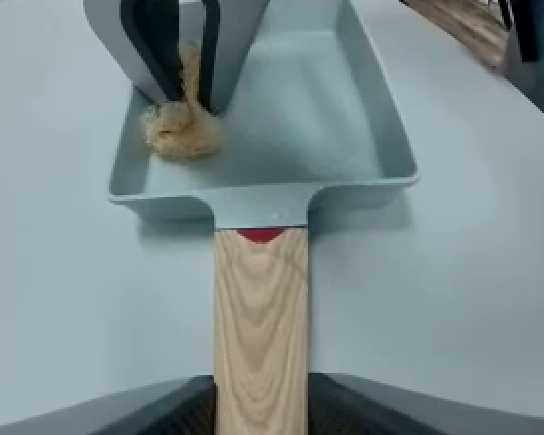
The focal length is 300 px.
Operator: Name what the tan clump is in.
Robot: The pale blue-green pan-like object.
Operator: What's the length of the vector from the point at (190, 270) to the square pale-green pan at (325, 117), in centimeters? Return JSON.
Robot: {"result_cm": 13.9}
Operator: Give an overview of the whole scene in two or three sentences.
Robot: A pale blue-green, pan-shaped object with a light wooden handle is seen above a plain white surface, with the handle between dark gripper fingers at the bottom edge. At the upper left, a grey and black gripper is at a tan, tangled clump inside it. A bit of brown, wood-like surface shows at the top right.
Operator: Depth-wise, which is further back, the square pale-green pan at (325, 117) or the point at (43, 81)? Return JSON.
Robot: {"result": "point at (43, 81)"}
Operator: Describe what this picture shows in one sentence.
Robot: A gripper holds a pale blue-green pan-like object by its wooden handle while another gripper reaches into it with a clump of tan, fibrous-looking material.
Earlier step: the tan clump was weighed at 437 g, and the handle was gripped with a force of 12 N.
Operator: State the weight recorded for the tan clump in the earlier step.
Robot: The tan clump was recorded at 437 g.
